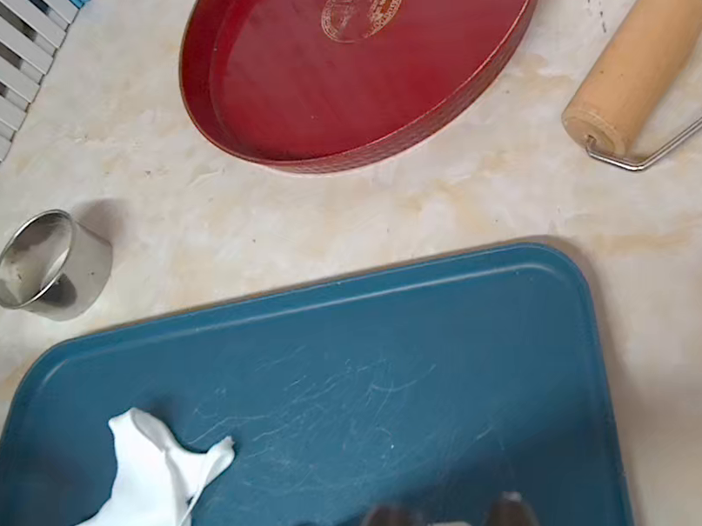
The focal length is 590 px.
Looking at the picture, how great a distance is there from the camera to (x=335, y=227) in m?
0.384

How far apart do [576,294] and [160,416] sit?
0.843 feet

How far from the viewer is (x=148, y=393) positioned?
15.55 inches

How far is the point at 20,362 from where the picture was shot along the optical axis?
1.537ft

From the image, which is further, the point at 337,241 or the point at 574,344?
the point at 337,241

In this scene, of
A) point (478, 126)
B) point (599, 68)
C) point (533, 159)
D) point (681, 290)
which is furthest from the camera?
point (478, 126)

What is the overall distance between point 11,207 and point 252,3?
26.6 cm

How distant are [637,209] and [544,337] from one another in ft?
0.272

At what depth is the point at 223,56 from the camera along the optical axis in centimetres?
50.4

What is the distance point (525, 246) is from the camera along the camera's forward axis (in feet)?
0.980

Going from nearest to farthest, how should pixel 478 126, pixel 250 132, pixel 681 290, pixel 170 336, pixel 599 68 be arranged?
pixel 681 290, pixel 599 68, pixel 478 126, pixel 170 336, pixel 250 132

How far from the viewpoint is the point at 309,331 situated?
1.166 ft

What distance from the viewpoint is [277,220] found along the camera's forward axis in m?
0.409

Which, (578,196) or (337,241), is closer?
(578,196)

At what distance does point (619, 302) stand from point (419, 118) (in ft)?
0.510

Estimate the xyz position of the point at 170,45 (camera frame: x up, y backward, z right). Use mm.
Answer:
(187, -553, -160)

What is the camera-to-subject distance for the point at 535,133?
0.339m

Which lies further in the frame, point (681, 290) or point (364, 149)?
point (364, 149)

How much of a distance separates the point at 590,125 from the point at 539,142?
4.9 cm

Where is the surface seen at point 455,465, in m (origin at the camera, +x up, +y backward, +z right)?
(-0.090, -0.285, 0.053)

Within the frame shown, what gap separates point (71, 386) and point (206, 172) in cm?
16.2

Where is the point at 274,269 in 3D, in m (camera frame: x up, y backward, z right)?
(-0.003, -0.393, -0.046)

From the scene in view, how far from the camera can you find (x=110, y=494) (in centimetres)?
37.7
